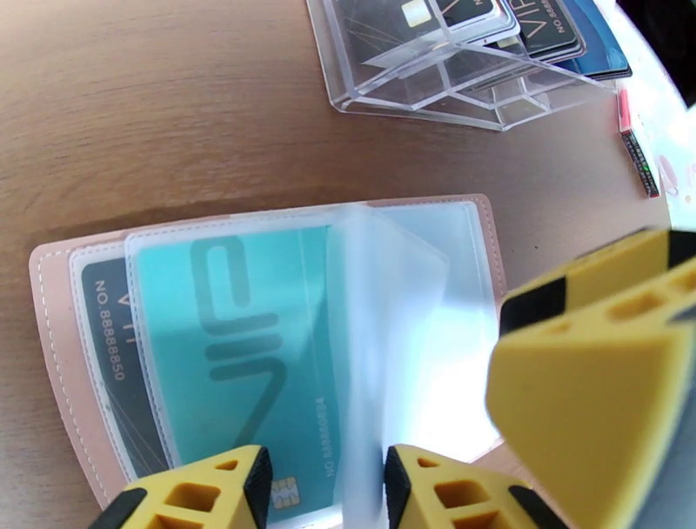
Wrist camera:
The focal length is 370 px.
If x-coordinates increased from the right edge toward the left edge, would the dark card @ (109, 349) have a higher x-coordinate than the teal card @ (234, 349)?
yes
Of the two sideways gaps around the dark card @ (109, 349), is the gap to the left border the smaller one?
yes
